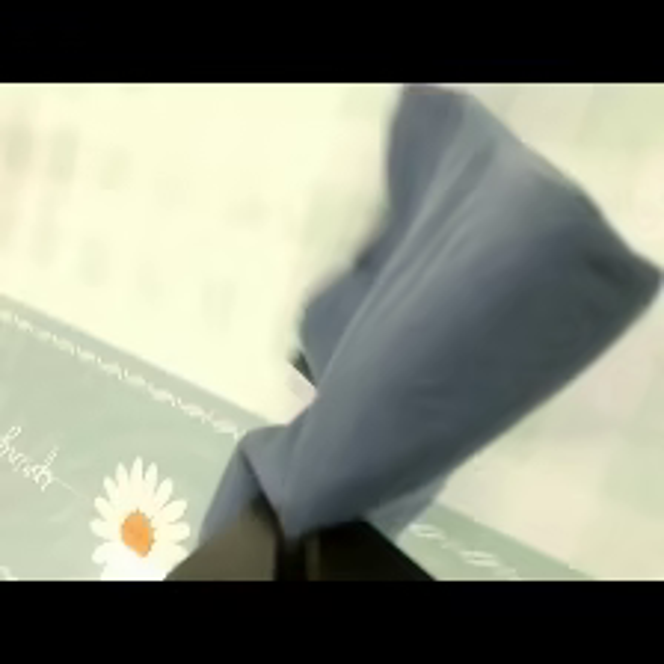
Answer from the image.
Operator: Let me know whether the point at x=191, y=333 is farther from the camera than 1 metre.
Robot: no
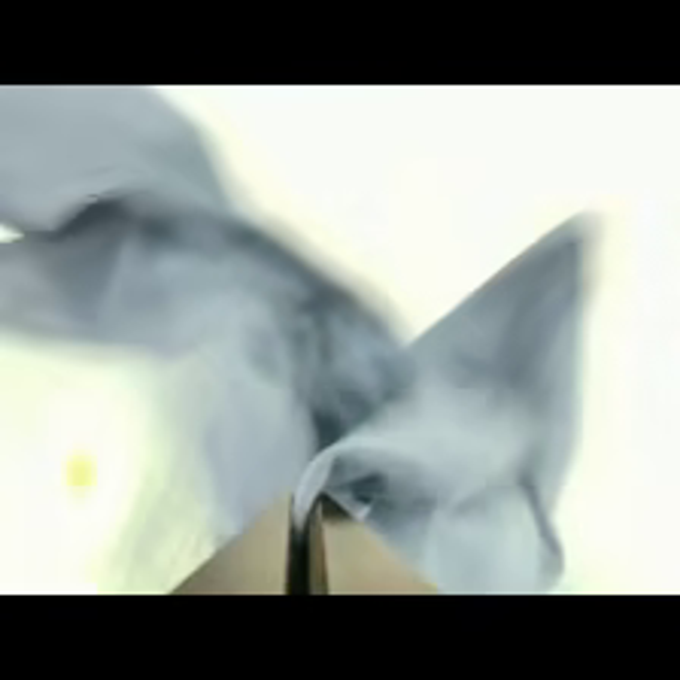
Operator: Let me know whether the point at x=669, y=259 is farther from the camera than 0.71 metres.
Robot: no
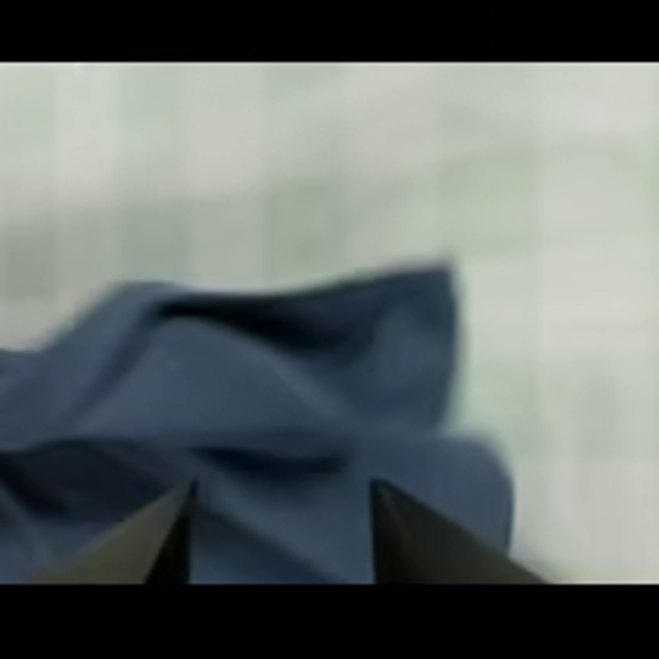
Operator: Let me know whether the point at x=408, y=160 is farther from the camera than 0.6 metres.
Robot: no
